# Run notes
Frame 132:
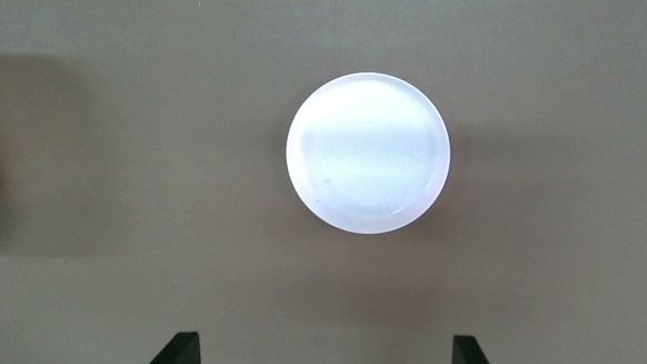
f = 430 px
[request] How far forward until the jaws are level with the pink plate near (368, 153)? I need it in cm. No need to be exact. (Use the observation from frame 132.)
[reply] Roughly 34cm.
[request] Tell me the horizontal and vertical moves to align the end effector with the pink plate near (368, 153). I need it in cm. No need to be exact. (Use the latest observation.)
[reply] Slide 3cm right and 6cm up.
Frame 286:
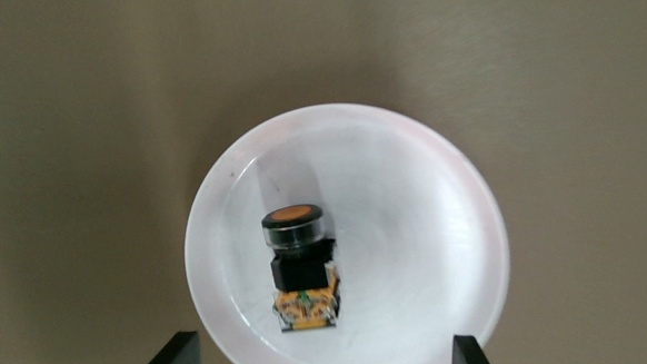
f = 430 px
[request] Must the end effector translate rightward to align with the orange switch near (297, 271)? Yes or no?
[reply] no
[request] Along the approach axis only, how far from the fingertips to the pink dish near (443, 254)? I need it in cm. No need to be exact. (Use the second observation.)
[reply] 9cm or so.
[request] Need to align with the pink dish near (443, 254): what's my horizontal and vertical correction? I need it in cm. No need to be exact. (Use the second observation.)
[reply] Go 6cm right and 1cm up.
